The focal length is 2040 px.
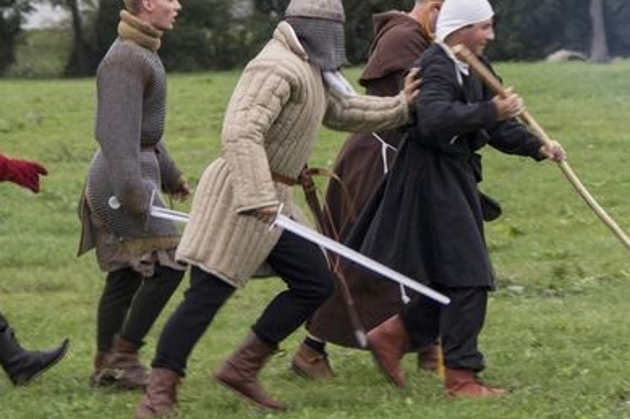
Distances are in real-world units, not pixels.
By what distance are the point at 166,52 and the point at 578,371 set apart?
38.2 meters

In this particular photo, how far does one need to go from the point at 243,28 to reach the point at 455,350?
1565 inches

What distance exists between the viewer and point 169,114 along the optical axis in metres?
23.9

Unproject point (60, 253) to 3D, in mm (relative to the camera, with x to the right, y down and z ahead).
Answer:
(-2001, 342, 16362)

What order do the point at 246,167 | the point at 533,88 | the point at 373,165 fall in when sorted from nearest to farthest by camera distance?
the point at 246,167 → the point at 373,165 → the point at 533,88

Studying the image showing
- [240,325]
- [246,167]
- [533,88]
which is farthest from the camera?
[533,88]

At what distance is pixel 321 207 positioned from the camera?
1057cm

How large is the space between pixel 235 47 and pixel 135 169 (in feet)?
128

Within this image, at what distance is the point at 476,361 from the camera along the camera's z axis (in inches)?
363

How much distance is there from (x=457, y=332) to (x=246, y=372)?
0.95 meters

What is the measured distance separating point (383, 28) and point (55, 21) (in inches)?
1621

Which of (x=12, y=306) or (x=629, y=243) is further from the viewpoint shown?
(x=12, y=306)

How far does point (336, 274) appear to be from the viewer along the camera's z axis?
32.6 ft

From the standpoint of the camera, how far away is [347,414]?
8864 millimetres

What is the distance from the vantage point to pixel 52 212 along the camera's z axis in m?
18.3

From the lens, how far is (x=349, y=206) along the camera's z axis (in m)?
10.5

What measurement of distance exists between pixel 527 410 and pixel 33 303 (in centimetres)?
608

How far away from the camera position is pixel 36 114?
2444 centimetres

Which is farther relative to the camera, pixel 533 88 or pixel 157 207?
pixel 533 88

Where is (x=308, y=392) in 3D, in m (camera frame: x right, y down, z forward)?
(-0.03, 0.86, 9.71)

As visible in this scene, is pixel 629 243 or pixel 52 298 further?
pixel 52 298

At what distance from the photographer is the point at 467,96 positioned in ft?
30.3

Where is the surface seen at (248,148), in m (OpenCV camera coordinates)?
(-0.28, -0.26, 8.69)
